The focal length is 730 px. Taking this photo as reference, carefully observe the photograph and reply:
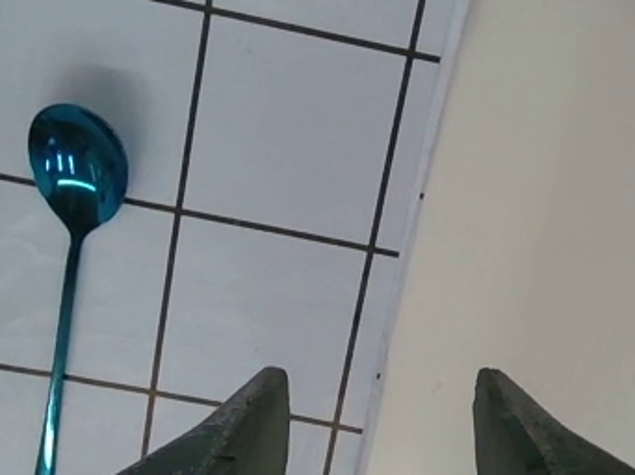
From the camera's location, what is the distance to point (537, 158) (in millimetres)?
305

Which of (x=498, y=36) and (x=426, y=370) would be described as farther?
(x=426, y=370)

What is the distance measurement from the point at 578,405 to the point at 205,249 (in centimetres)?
18.2

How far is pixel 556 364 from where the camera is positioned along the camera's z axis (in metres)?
0.317

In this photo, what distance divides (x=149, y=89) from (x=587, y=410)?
0.779 feet

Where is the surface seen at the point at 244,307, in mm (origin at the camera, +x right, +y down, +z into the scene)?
(-31, 31, 319)

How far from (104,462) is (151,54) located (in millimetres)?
180

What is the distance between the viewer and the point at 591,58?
299 millimetres

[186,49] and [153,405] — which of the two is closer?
[186,49]

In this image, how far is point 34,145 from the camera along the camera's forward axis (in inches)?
11.33

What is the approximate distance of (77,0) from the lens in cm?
30.5

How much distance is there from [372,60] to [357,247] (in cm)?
7.8

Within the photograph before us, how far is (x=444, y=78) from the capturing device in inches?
11.89

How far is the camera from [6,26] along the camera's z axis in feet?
1.009

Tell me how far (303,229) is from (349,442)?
0.328ft

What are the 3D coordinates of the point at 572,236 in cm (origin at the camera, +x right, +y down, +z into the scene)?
(11.2, -0.1, 30.9)

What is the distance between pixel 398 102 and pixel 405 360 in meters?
0.112

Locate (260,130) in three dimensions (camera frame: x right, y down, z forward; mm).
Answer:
(-23, -44, 309)

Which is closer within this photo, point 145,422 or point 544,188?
point 544,188

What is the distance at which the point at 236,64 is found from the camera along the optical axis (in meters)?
0.305

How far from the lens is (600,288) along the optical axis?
31.1 cm
